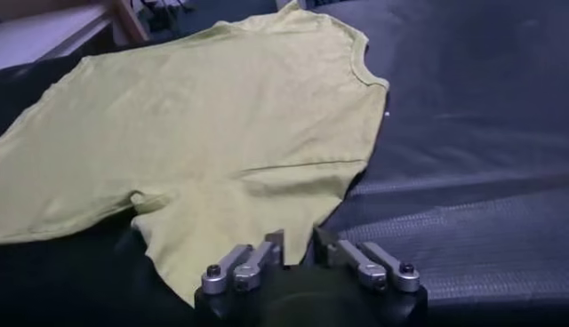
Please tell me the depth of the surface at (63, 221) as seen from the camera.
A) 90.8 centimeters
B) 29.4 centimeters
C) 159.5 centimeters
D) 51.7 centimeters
B

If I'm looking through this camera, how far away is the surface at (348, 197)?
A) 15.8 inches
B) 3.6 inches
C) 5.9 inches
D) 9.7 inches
D

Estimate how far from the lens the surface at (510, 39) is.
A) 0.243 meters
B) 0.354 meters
B

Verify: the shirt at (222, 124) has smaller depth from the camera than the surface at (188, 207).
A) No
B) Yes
A

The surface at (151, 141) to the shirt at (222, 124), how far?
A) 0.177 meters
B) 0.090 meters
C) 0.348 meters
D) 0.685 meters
B

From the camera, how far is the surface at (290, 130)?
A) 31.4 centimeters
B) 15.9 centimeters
A

